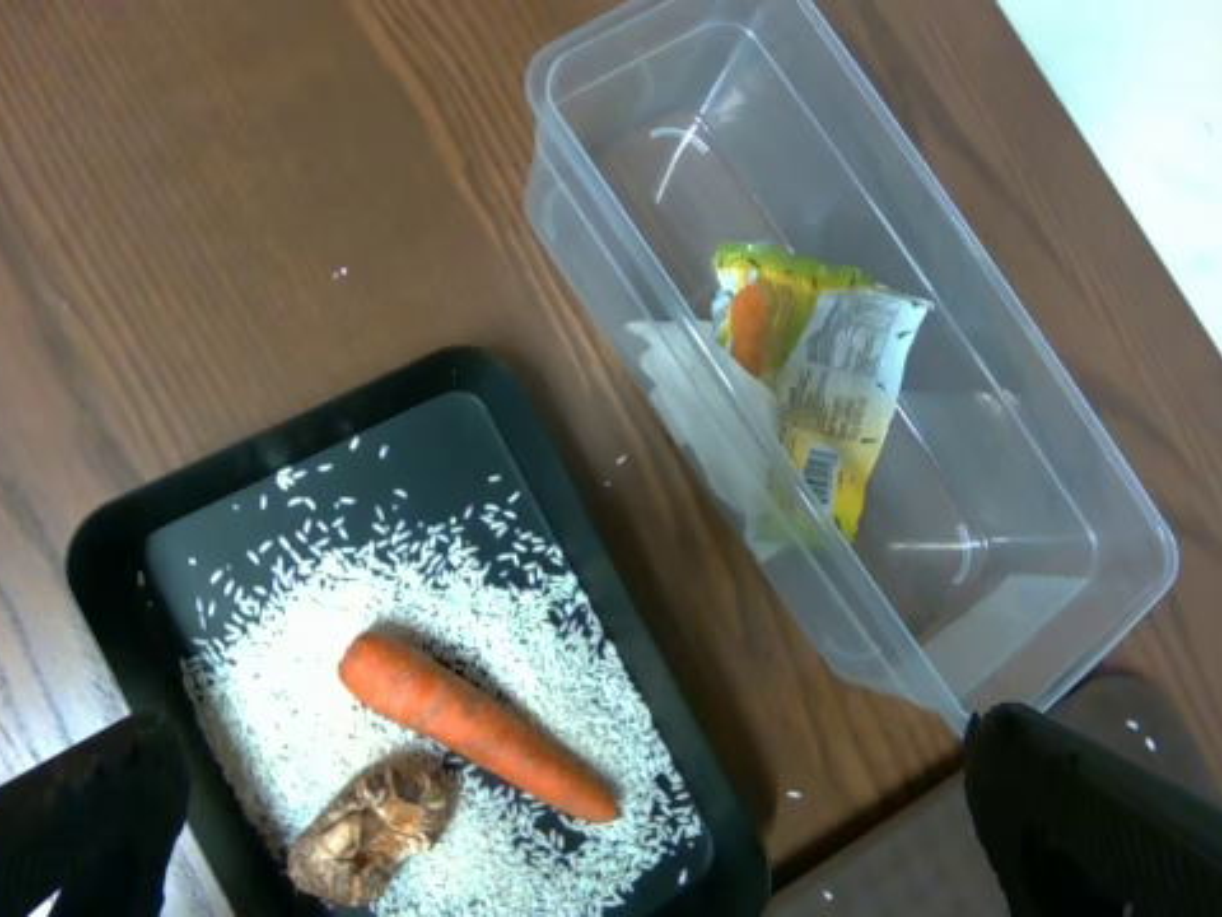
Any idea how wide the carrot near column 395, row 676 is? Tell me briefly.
Somewhere near 0.025 metres.
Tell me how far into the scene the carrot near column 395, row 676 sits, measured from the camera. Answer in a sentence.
The carrot near column 395, row 676 sits about 0.332 metres away.
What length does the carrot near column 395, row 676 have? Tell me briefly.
0.129 metres or so.
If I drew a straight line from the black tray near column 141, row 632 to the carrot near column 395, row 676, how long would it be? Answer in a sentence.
My estimate is 0.106 metres.
